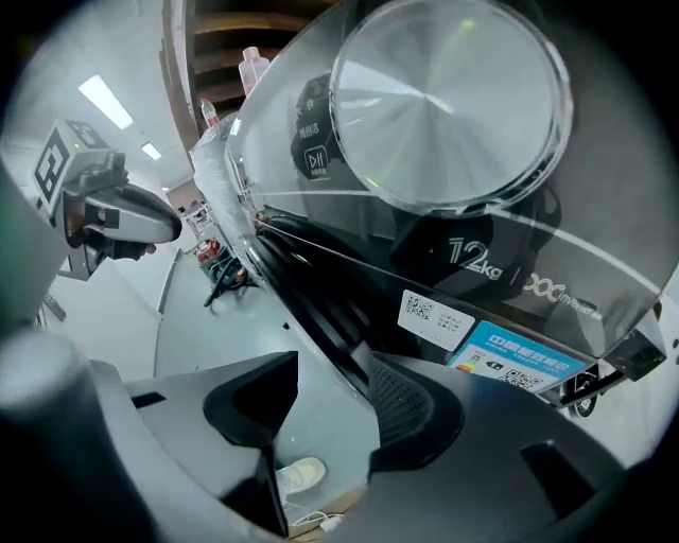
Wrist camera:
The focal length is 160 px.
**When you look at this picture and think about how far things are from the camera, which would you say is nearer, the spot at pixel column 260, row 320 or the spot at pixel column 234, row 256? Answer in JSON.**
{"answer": "spot at pixel column 260, row 320"}

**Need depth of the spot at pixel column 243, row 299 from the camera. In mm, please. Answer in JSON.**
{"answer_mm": 1169}

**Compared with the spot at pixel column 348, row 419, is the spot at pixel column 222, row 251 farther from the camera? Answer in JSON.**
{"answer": true}

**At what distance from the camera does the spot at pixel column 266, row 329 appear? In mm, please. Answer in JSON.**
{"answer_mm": 918}

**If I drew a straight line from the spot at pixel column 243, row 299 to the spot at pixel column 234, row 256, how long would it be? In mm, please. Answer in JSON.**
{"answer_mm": 506}

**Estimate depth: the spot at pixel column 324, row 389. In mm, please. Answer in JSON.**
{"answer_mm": 612}

